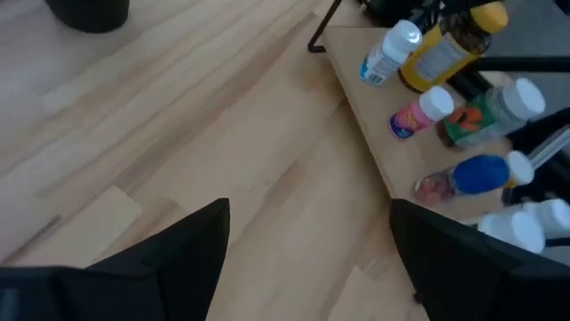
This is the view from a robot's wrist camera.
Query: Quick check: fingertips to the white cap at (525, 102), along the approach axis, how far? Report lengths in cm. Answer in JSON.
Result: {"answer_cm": 25.4}
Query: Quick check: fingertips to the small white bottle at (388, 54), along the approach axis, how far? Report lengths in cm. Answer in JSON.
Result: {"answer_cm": 30.2}
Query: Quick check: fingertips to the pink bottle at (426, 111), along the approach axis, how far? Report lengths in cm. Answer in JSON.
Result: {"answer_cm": 25.3}
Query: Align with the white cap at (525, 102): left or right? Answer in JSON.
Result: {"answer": "right"}
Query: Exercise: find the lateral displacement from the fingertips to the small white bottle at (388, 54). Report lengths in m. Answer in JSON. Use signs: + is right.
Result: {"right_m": 0.121}
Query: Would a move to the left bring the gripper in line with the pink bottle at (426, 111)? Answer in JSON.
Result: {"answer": false}
